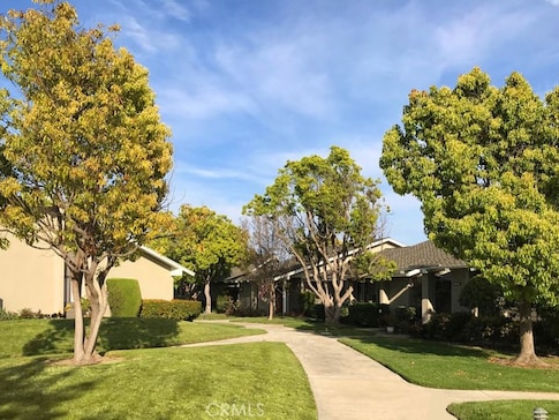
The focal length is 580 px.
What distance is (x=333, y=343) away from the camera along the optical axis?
19.3 meters

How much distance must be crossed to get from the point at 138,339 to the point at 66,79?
920 cm

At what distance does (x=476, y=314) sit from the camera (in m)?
20.3

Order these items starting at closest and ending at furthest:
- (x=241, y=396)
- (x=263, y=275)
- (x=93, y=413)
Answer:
(x=93, y=413) → (x=241, y=396) → (x=263, y=275)

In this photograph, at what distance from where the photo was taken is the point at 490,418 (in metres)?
8.06

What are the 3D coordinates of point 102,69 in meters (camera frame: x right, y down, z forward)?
(-3.67, -2.90, 11.90)

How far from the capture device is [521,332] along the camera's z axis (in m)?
14.4

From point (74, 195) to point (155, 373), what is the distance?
384cm

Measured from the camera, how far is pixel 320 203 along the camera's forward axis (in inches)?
1122

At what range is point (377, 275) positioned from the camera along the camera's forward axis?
27014 mm

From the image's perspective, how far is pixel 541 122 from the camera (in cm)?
1350

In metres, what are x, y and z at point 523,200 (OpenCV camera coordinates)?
(5.29, -0.21, 12.46)

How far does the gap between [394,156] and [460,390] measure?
22.5 feet

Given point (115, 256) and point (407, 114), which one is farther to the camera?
point (407, 114)

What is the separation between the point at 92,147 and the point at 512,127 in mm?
9653

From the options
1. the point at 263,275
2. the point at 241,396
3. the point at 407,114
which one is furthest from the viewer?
the point at 263,275

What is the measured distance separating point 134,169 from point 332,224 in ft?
60.2

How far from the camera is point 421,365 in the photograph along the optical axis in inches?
522

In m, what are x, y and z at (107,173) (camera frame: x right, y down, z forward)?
(-3.45, -0.73, 11.54)

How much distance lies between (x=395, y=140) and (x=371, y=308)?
1442 centimetres

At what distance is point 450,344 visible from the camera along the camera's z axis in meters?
18.7

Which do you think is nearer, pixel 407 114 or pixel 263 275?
pixel 407 114

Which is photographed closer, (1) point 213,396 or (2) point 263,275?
(1) point 213,396
